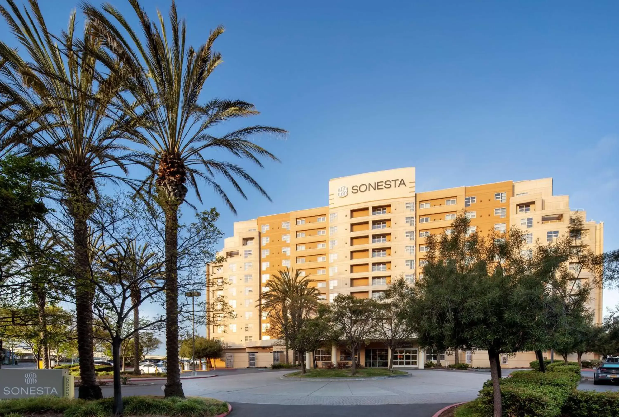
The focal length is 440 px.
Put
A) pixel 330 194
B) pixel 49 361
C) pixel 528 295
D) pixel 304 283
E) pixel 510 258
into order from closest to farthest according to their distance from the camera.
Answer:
pixel 528 295
pixel 510 258
pixel 49 361
pixel 304 283
pixel 330 194

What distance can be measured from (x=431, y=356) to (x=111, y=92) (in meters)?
61.7

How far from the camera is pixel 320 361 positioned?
2726 inches

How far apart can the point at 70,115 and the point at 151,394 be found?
16201 mm

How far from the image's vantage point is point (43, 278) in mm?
13609

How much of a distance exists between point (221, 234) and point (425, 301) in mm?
8643

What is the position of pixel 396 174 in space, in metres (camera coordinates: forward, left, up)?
(72.50, -14.32, 5.52)

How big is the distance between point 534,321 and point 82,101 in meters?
19.2

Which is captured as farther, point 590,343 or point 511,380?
point 590,343

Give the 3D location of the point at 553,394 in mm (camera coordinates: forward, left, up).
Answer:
(14008, -7758, -5906)

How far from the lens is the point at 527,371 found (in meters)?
26.2

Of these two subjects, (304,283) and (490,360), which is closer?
(490,360)

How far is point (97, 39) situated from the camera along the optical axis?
19.3m

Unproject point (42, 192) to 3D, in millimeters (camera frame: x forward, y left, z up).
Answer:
(13922, 8441, 512)

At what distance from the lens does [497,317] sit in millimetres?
12828

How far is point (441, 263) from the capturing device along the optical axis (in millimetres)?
15445

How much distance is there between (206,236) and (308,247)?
204ft

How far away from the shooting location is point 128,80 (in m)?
18.8

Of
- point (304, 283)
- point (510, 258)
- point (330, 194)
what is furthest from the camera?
point (330, 194)

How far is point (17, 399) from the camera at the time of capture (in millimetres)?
17609

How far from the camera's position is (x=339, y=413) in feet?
58.8

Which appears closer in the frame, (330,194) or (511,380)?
(511,380)

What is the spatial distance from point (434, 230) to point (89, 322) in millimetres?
58218
